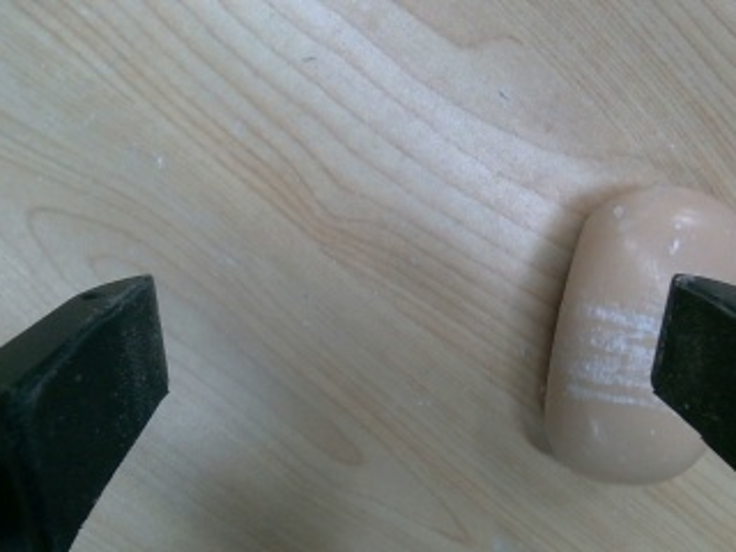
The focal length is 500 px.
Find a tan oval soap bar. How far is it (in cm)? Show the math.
Pixel: (661, 233)
Edges: (601, 480), (685, 190)
Size in pixels = √((685 - 601)² + (480 - 190)²) = 302 px
Physical size ≈ 8.8 cm
Distance from the camera = focal length · physical size / size in pixels = 500 · 8.8 / 302 = 14.6 cm
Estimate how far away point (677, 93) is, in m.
0.152
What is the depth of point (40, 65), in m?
0.138
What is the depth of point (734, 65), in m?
0.151
